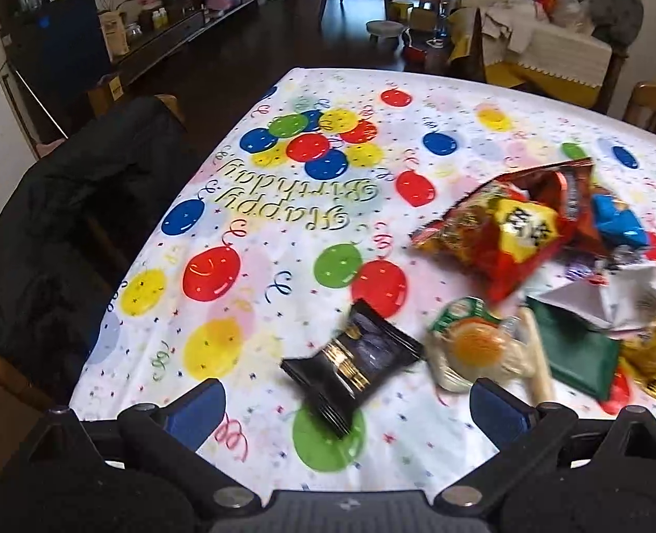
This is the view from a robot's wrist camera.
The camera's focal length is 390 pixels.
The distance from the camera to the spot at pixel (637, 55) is 51.6 inches.
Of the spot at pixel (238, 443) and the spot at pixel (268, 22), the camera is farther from the spot at pixel (268, 22).
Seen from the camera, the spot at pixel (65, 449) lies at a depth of 2.7 inches.
